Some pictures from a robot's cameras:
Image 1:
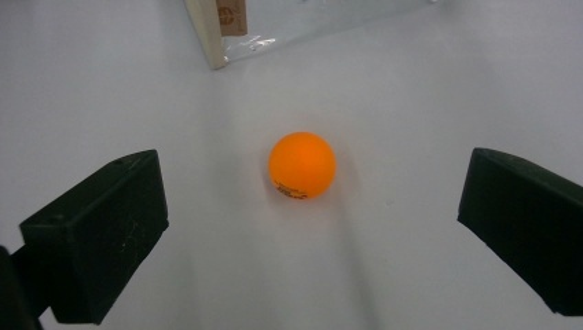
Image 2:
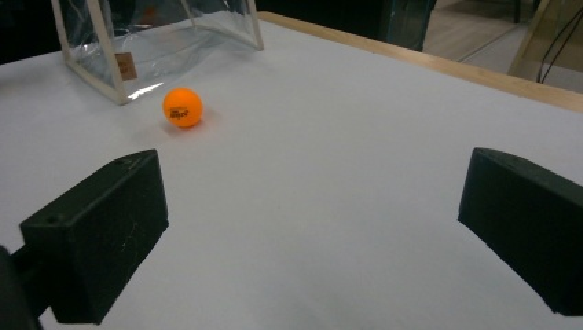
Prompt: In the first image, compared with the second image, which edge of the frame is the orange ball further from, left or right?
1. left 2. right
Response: 1

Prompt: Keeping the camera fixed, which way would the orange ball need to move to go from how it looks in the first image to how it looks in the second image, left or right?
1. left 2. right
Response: 1

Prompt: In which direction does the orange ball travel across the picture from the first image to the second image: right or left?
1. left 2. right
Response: 1

